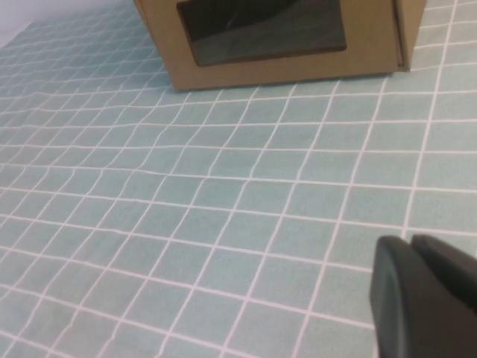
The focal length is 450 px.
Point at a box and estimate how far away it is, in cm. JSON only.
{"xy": [212, 42], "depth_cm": 51.3}
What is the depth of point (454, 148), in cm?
36.1
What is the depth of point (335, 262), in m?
0.324
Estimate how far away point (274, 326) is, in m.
0.306
